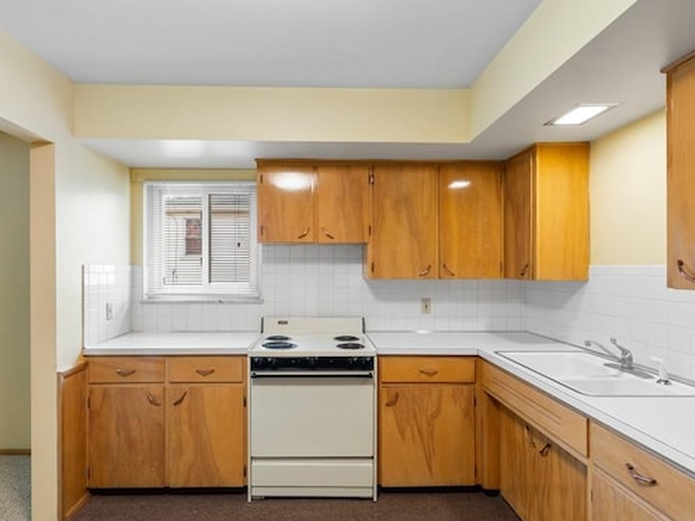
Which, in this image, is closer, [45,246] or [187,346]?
[45,246]

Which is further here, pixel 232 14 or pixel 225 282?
pixel 225 282

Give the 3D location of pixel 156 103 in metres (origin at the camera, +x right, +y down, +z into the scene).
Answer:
(-1.09, -0.89, 2.37)

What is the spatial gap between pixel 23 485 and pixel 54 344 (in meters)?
1.16

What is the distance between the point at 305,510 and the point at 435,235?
1.89 m

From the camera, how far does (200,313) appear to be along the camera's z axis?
314 cm

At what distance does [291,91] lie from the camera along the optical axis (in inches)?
96.3

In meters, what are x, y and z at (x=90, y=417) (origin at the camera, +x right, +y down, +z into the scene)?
(-1.53, 0.93, 2.39)

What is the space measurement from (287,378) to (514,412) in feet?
4.03

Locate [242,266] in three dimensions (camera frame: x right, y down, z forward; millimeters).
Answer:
(-817, 45, 3226)

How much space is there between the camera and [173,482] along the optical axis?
7.99 feet

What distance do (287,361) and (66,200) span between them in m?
1.52

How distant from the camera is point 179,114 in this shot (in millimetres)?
2370

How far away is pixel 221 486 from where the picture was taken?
8.06 feet

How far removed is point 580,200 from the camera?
8.68 feet

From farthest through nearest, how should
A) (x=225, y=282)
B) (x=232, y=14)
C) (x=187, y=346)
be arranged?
(x=225, y=282) → (x=187, y=346) → (x=232, y=14)

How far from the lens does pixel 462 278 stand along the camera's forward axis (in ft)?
10.2

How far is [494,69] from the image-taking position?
7.21 ft

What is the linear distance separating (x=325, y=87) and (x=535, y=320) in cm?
216

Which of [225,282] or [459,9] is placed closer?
[459,9]

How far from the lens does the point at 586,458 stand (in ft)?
5.38

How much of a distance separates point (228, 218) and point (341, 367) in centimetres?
149

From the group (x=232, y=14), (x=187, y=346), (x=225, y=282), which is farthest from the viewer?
(x=225, y=282)
